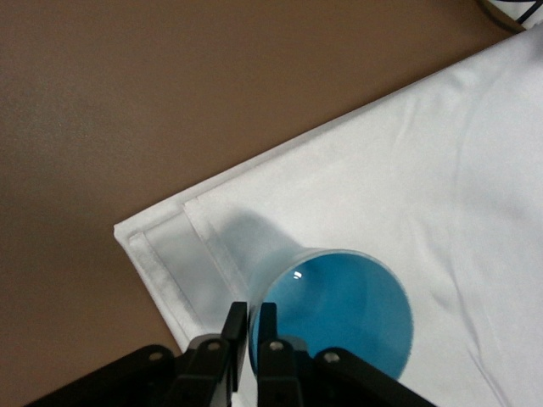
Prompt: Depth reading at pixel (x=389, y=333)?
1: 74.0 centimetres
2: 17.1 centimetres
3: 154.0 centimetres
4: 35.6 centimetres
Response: 2

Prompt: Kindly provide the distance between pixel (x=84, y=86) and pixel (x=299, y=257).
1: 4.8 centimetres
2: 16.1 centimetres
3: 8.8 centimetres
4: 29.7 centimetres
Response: 2

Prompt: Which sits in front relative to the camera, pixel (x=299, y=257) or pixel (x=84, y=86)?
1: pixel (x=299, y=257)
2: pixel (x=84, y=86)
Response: 1

